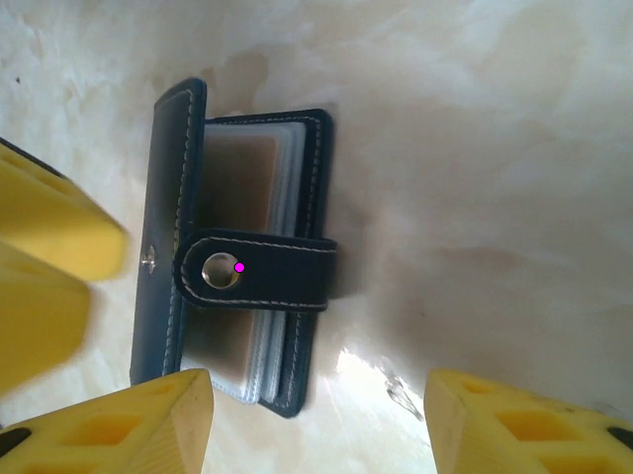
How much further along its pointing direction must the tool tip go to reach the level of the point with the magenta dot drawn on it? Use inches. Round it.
1
